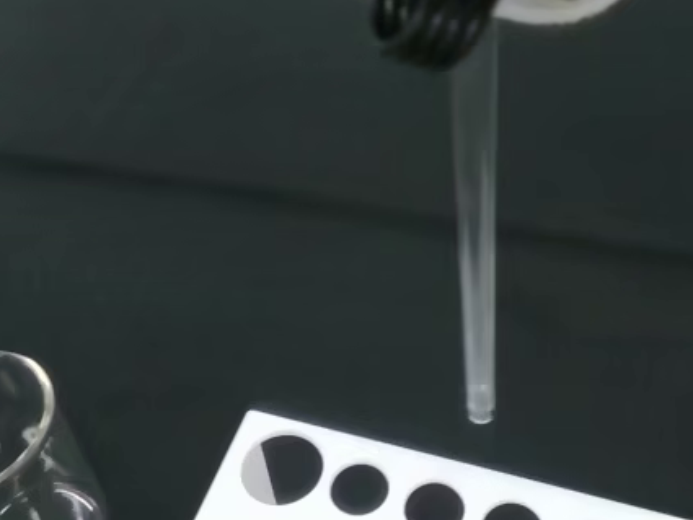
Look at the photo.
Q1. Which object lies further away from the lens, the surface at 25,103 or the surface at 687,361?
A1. the surface at 25,103

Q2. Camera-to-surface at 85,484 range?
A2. 445 mm

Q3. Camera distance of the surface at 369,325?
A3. 537 mm

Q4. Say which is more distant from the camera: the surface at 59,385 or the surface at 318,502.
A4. the surface at 59,385

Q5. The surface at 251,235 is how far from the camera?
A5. 588 mm

